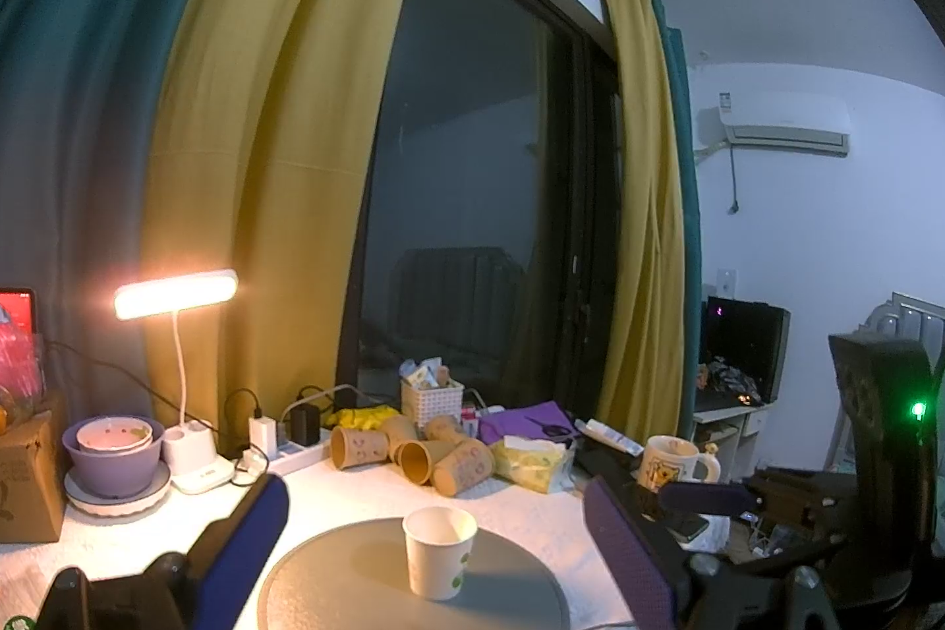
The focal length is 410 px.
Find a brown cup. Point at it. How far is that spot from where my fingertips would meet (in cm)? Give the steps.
Where the fingertips would meet: pixel (432, 477), depth ≈ 13.1 cm
Brown cup: pixel (349, 446), depth ≈ 63.1 cm
Forward = object depth - fingertip depth = 63.1 - 13.1 = 50.0 cm
Right of the fingertips ≈ -13.4 cm
Down from the fingertips ≈ 8.4 cm
Distance = √(forward² + right² + down²) = √(50.0² + (-13.4)² + 8.4²) = 52.4 cm
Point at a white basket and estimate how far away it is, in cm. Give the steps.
Location: (422, 404)
Opposite edges: (402, 405), (461, 404)
Span in the image = √((461 - 402)² + (405 - 404)²) = 59 px
Real span ≈ 11.6 cm
Depth = focal length · real span / span in the image = 410 · 11.6 / 59 = 80.6 cm
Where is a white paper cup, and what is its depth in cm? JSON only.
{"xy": [433, 577], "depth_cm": 35.2}
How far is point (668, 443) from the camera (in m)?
0.624
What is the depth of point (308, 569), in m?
0.389
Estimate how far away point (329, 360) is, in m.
0.716
